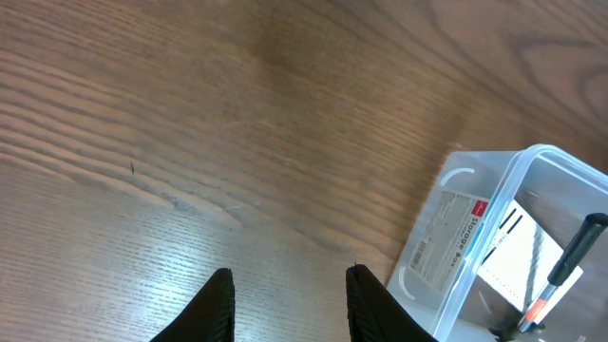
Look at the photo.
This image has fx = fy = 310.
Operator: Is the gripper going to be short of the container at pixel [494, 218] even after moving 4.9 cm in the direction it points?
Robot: yes
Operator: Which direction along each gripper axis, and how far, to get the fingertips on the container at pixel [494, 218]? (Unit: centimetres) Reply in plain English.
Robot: Measured from the fingertips in the tool frame, the container at pixel [494, 218] lies 12.8 cm to the right, 4.7 cm down and 10.2 cm forward.
